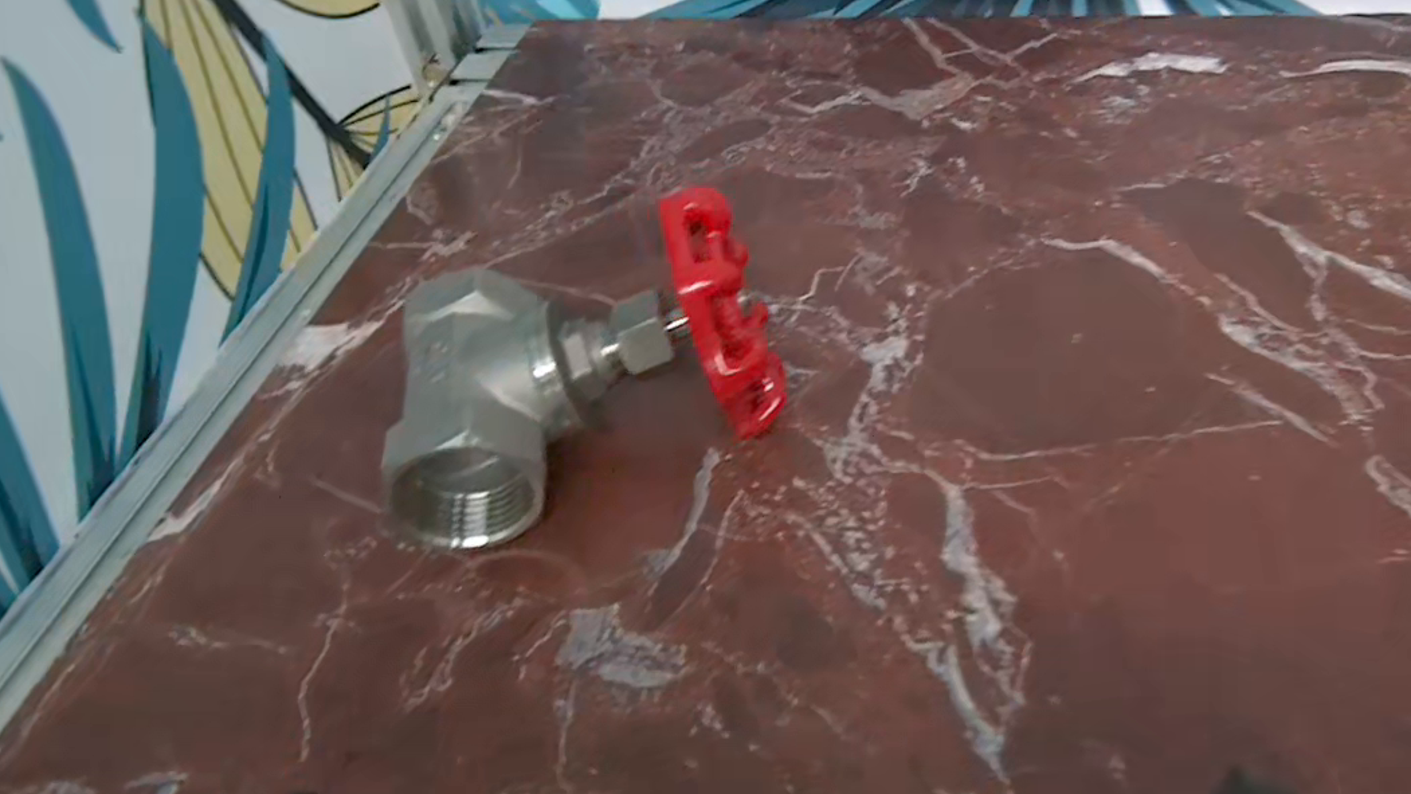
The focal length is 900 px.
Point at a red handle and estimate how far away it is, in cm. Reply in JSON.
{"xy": [702, 246], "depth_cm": 21.8}
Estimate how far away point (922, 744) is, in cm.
18.8
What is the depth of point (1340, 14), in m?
0.368
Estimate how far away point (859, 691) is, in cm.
19.8
